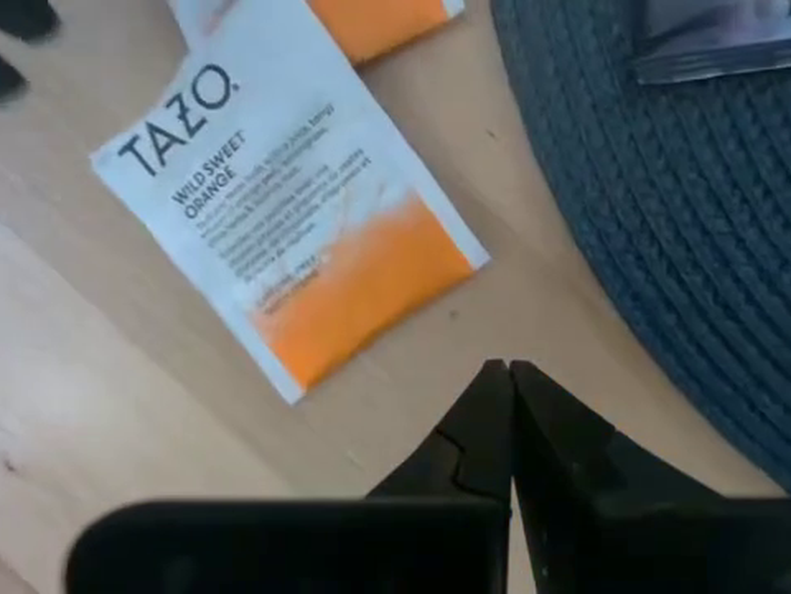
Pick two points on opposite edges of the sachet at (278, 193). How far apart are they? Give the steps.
Real size: about 8.4 cm
Edges: (183, 61), (379, 332)
Apparent size = sqrt((379 - 183)^2 + (332 - 61)^2) = 334 px
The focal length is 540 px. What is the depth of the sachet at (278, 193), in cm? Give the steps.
Distance = focal length * real size / apparent size = 540 * 8.4 / 334 = 13.6 cm
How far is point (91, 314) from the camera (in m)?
0.152
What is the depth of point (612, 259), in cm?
11.9
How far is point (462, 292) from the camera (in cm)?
13.0
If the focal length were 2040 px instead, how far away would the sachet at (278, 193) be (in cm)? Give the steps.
Distance = focal length * real size / apparent size = 2040 * 8.4 / 334 = 51.3 cm
